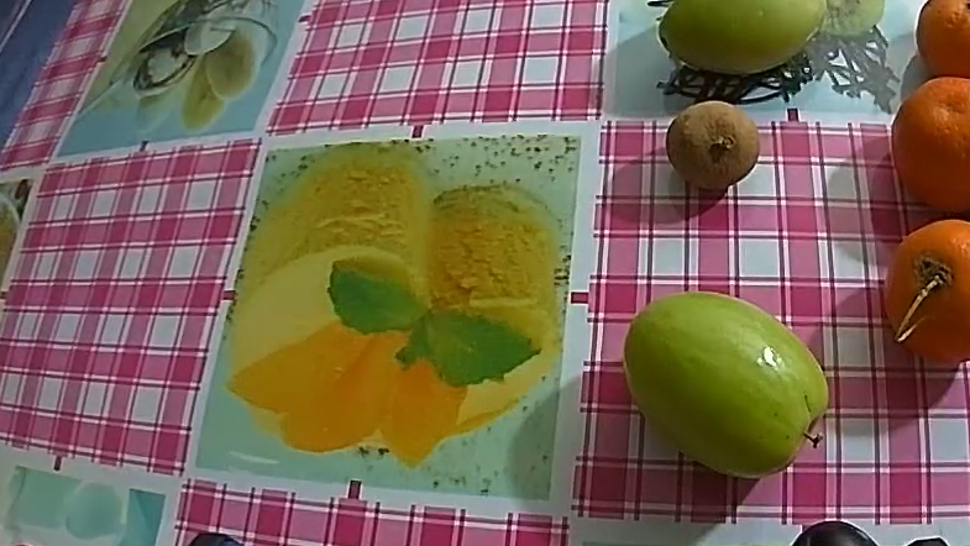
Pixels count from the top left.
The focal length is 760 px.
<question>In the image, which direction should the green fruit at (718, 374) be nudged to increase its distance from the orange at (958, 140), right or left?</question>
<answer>left</answer>
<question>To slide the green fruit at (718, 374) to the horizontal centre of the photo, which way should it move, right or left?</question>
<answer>left</answer>
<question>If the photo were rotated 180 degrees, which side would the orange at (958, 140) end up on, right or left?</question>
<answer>left</answer>
